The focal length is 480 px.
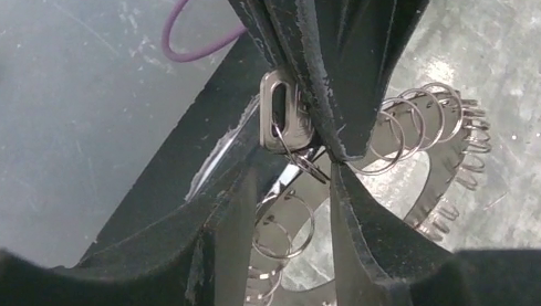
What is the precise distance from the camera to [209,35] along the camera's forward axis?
0.440 m

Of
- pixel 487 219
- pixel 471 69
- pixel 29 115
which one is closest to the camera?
pixel 487 219

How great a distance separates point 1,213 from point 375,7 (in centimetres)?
44.5

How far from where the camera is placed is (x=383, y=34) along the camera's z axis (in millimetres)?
131

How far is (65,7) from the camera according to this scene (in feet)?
1.724

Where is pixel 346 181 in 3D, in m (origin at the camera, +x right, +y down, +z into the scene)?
(0.020, 0.007, 0.123)

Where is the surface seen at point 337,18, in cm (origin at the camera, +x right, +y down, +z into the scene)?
(1.7, -3.4, 11.6)

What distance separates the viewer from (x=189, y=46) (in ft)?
1.457

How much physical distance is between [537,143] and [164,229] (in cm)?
29.9

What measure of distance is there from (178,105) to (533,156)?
0.286 metres

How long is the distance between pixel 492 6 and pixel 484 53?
0.042 m

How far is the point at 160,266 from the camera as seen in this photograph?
71mm

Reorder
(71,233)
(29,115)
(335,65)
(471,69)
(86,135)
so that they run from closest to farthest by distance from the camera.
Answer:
(335,65) → (471,69) → (71,233) → (86,135) → (29,115)

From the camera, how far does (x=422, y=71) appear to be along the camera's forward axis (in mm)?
360

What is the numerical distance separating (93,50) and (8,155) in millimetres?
129

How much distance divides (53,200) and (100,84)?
114 millimetres

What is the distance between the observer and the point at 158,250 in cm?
8.4

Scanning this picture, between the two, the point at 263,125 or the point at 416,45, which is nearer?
the point at 263,125

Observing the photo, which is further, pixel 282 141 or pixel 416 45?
pixel 416 45

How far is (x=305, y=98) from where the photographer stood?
0.125 m

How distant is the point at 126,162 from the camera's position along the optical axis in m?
0.428

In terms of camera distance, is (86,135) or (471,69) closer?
(471,69)

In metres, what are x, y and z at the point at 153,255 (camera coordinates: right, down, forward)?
(-0.019, 0.016, 0.081)
